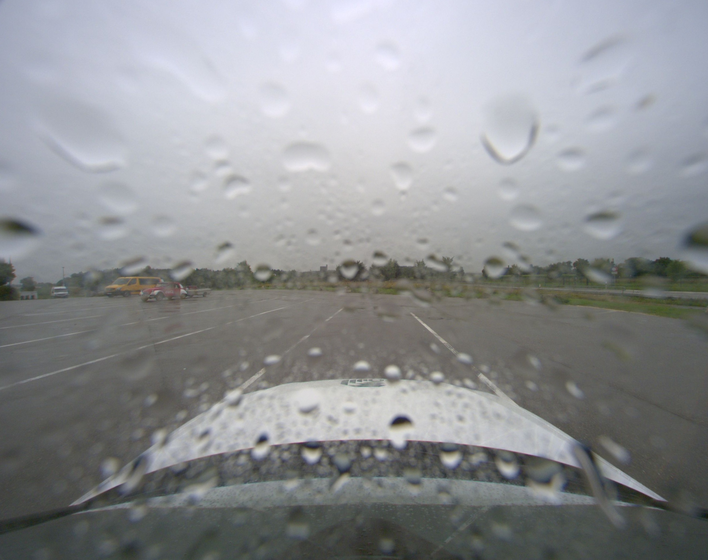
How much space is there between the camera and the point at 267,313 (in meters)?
12.9

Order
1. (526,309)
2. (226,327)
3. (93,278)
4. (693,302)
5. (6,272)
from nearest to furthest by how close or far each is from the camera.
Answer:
(226,327)
(526,309)
(693,302)
(6,272)
(93,278)

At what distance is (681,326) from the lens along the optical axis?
7.37 m

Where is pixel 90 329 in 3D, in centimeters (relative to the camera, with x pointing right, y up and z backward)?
(-887, -165, -876)

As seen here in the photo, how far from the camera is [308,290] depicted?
1450 inches

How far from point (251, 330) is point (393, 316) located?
581 cm

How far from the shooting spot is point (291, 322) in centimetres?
974

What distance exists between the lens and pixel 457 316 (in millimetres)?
10699

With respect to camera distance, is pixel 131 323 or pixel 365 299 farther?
pixel 365 299

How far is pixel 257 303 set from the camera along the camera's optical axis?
60.2ft

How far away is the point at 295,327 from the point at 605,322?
9858mm

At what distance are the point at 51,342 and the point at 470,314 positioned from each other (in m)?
13.6

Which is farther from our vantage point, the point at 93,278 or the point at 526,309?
the point at 93,278

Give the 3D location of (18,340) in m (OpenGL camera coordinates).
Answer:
(-9.11, -1.64, -7.09)

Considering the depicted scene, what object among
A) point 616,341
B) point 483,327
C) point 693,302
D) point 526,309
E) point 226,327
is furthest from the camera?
point 693,302

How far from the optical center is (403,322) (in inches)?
371

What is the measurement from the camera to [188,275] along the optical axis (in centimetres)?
7894

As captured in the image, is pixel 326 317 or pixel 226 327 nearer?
pixel 226 327

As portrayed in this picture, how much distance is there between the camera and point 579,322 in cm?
858

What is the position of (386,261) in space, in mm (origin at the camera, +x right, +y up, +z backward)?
(6405, 3852, -62618)

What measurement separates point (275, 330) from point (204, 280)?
259 ft

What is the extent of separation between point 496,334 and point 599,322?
13.4 ft

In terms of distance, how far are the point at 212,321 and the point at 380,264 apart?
178 ft
